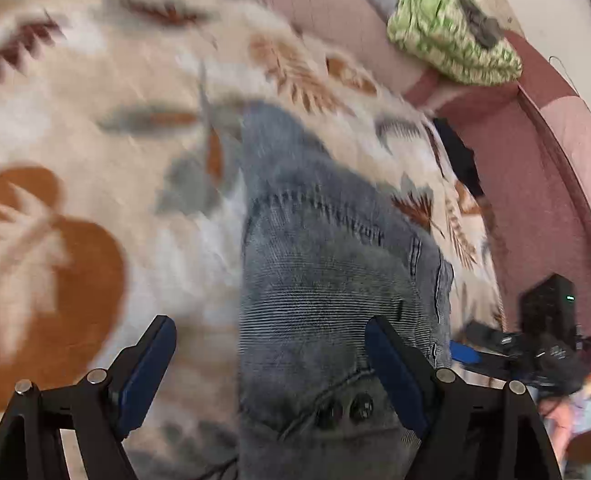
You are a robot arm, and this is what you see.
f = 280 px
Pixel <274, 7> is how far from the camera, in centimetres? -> 39.5 cm
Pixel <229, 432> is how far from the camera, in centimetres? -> 10.7 cm
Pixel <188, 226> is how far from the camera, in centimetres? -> 14.0 cm
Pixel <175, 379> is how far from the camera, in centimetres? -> 10.4 cm
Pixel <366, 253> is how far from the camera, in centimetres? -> 14.0 cm
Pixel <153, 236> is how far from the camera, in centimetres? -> 12.5 cm
